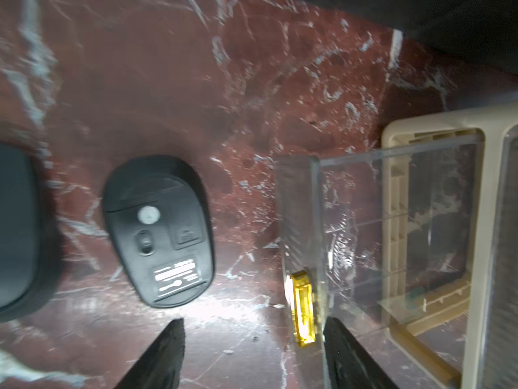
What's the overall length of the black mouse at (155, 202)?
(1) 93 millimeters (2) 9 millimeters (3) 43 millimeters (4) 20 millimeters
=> (1) 93 millimeters
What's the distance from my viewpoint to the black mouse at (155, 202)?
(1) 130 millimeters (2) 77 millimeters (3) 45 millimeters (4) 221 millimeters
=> (1) 130 millimeters
